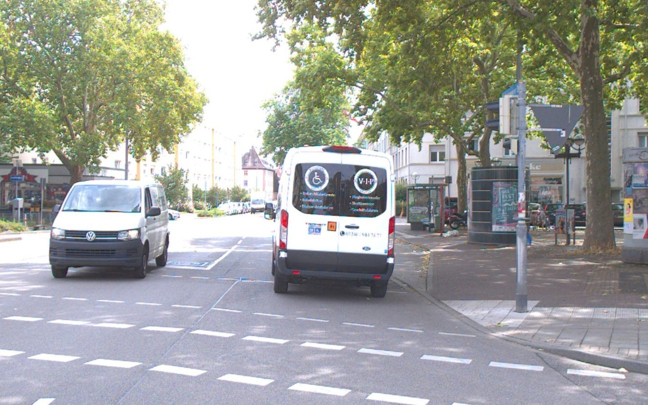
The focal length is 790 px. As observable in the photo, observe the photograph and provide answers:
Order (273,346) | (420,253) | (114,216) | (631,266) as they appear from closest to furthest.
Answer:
(273,346) → (114,216) → (631,266) → (420,253)

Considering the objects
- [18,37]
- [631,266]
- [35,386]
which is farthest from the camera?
[18,37]

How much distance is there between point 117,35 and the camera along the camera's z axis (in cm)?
4998

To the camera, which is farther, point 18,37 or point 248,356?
point 18,37

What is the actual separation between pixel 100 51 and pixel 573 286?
40.2 m

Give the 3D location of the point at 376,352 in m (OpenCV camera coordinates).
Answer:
(0.57, 1.55, 8.57)

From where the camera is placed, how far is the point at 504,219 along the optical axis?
2872cm

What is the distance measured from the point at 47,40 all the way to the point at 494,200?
33.8 metres

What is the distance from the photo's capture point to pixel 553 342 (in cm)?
930

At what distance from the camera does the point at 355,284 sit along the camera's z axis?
1373 centimetres

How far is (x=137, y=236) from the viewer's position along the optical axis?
52.6ft

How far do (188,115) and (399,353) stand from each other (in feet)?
158

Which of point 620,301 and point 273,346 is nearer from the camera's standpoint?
point 273,346

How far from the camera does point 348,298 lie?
44.9ft

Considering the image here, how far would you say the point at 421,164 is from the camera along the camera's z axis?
7644cm

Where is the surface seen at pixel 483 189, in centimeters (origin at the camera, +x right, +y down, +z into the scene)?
(584, -47, 2930)

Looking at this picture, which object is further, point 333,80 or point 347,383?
point 333,80

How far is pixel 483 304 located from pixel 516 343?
3709 millimetres

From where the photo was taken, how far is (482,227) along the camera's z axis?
29.3 m

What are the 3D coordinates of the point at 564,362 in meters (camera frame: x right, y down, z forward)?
(2.50, 1.59, 8.35)

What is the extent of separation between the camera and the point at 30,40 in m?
56.2

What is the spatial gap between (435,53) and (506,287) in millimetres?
18287

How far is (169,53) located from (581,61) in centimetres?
3313
